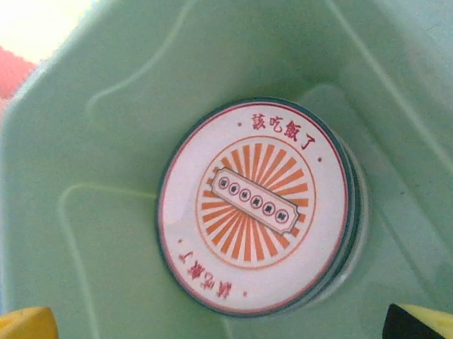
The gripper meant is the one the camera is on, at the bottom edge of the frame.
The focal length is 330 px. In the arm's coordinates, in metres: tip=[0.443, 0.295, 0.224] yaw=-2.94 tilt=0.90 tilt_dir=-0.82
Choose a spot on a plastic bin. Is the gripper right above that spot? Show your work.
Plastic bin: pixel (95, 125)
Spot straight below the gripper: (365, 301)
Offset right in the picture ≈ -0.150 m
Offset up in the picture ≈ 0.133 m
Picture right, in the arm's axes = (cos(yaw), sin(yaw)) = (cos(-2.94), sin(-2.94)) = (-0.980, -0.200)
Picture up, in the arm's axes = (-sin(yaw), cos(yaw)) = (0.200, -0.980)
Move = offset right * picture right + offset up * picture up = -0.150 * (-0.980, -0.200) + 0.133 * (0.200, -0.980) = (0.174, -0.100) m
Target = tip + move = (0.443, 0.295) + (0.174, -0.100) = (0.617, 0.195) m
Length of the move = sqrt(0.174^2 + (-0.100)^2) = 0.201 m
Lined up (within 0.02 m)? 0.201 >= 0.02, so no
